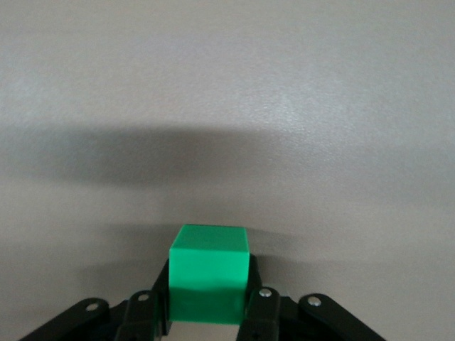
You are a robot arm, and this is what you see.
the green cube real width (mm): 35
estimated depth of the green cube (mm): 120
